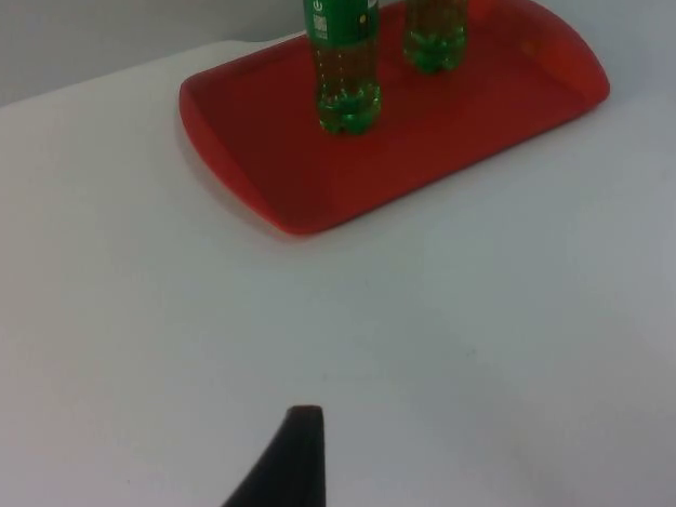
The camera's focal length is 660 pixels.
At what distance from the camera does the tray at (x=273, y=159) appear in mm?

603mm

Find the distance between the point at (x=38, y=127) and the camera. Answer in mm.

663mm

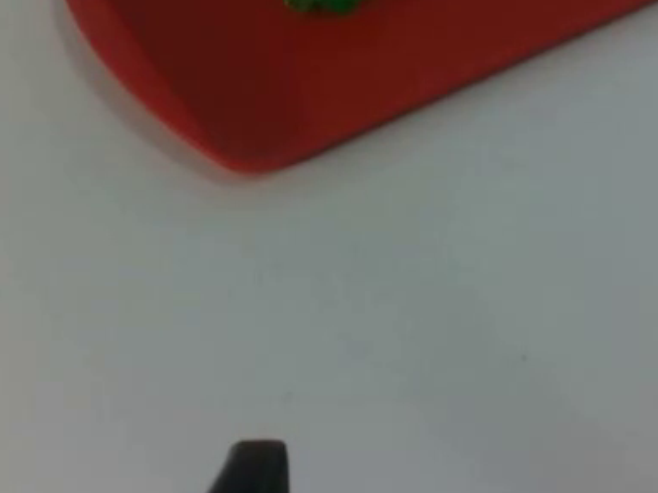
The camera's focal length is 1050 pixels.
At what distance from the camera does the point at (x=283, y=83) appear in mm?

578mm

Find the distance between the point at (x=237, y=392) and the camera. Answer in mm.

460mm

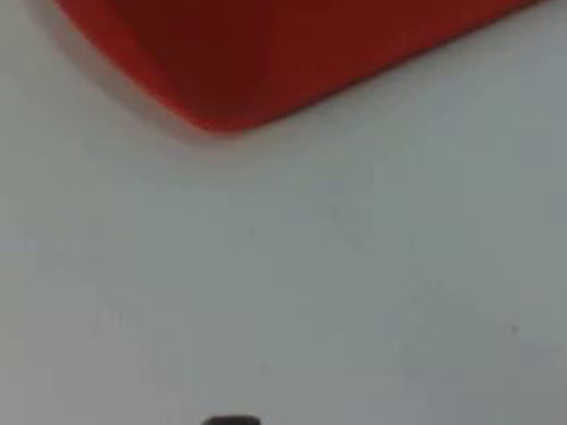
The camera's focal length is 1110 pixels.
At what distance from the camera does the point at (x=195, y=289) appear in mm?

485mm

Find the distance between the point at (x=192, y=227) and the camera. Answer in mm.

507mm

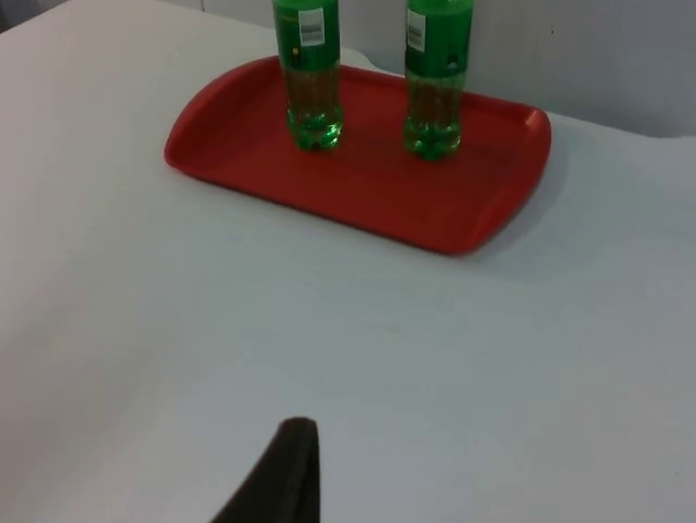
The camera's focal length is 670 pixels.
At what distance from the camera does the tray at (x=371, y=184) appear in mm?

672mm

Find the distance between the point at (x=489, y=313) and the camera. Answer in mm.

548mm

